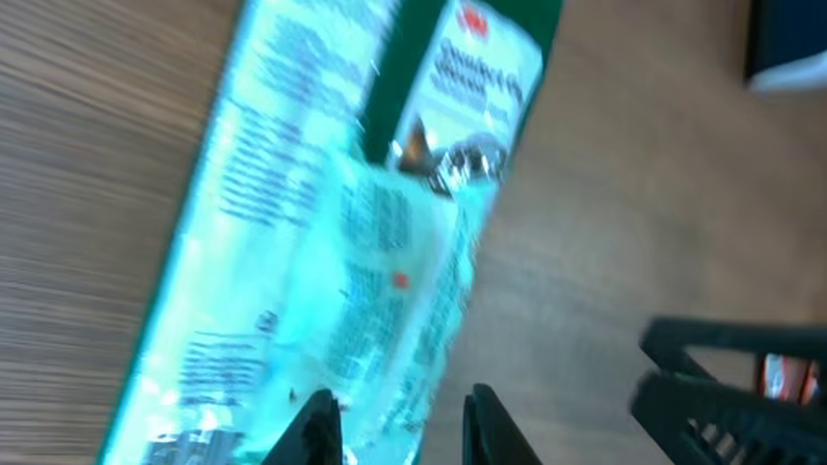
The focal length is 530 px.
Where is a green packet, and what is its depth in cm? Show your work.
Location: (382, 75)
Edge pixels: (188, 192), (470, 285)
Span in the image = √((470 - 188)² + (285 - 192)²) = 297 px
Real span ≈ 11.9 cm
Depth = focal length × real span / span in the image = 530 × 11.9 / 297 = 21.2 cm
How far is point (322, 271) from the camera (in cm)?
20.8
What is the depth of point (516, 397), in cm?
28.5
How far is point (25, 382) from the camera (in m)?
0.177
